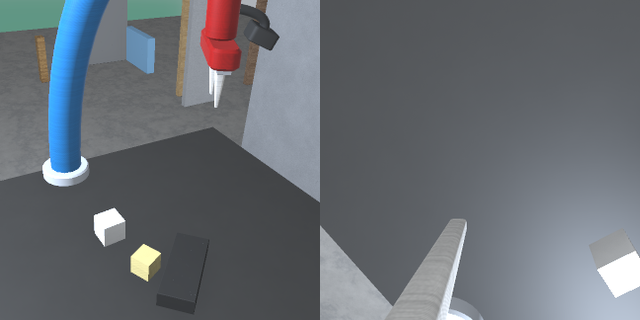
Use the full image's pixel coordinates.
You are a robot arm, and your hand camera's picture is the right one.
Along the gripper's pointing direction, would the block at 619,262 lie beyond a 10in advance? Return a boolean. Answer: False
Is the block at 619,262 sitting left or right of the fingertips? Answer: Right.
